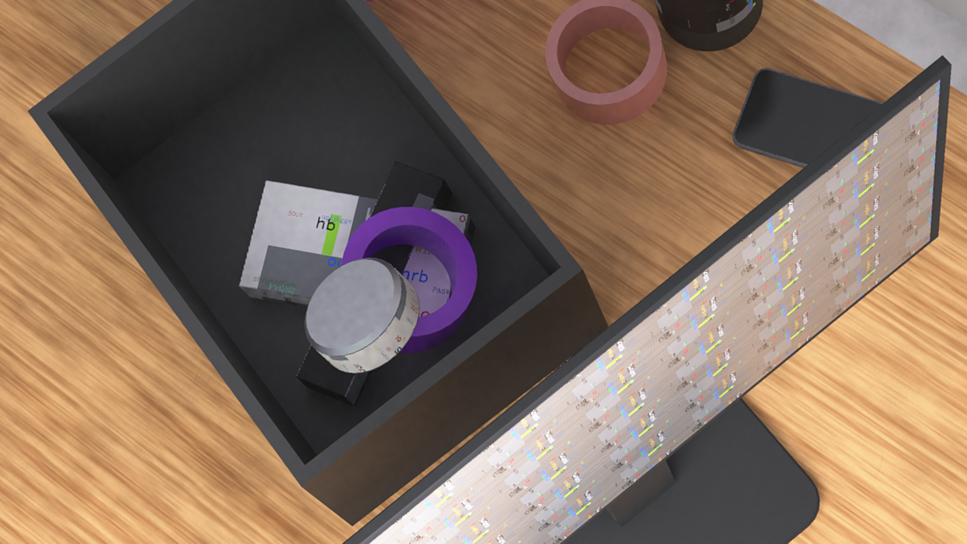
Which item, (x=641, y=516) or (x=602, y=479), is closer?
(x=602, y=479)

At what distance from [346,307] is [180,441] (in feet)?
0.80

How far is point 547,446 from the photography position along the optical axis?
4.661 ft

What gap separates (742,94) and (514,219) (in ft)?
0.79

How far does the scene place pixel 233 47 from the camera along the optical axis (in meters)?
1.90

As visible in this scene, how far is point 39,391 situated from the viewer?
1915 mm

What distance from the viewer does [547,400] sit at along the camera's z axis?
134.1 centimetres

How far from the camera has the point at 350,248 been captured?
1.79 m

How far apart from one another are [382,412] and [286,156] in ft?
1.09

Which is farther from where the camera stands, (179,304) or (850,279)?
(179,304)

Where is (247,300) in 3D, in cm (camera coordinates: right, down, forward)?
(-19.5, 2.3, 190.3)

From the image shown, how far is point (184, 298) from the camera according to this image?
1.75 m

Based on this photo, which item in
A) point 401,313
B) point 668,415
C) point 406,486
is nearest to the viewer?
point 668,415

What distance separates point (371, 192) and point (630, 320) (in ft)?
2.01

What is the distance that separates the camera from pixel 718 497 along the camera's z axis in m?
1.79

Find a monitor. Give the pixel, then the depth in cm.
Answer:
(697,368), 151.3 cm

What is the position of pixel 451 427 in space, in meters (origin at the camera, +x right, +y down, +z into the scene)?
(-0.025, 0.121, 1.794)

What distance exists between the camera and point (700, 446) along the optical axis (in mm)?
1799
